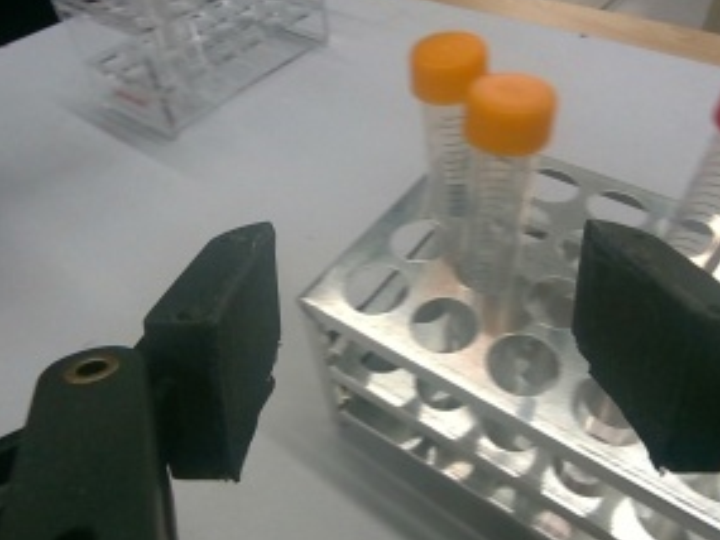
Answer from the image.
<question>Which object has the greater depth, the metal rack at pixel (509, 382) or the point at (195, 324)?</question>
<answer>the metal rack at pixel (509, 382)</answer>
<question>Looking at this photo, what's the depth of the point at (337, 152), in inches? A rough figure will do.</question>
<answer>13 in</answer>
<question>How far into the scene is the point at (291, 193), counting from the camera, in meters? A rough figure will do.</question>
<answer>0.31 m</answer>
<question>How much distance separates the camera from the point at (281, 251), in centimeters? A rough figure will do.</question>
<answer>28 cm</answer>
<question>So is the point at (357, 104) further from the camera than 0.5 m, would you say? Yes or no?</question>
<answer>no</answer>
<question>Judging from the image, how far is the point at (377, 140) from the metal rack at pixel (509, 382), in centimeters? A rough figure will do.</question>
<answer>23 cm</answer>
